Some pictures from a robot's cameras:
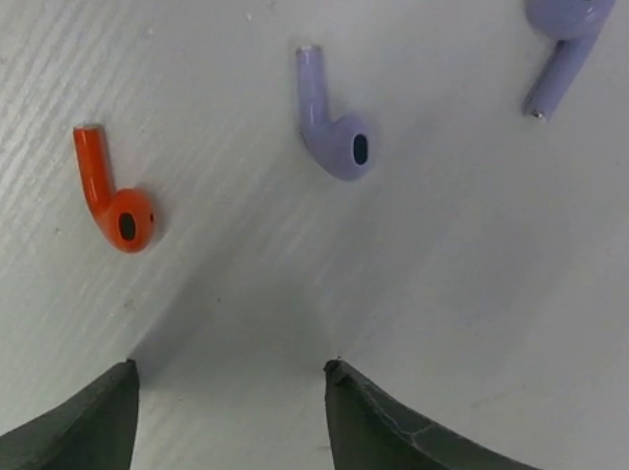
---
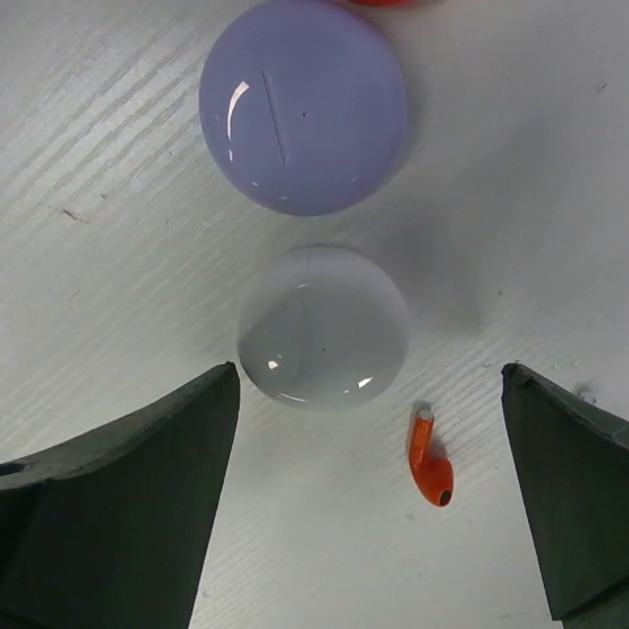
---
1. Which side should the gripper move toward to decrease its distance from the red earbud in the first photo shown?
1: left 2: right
1
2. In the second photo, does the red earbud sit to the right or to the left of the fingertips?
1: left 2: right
2
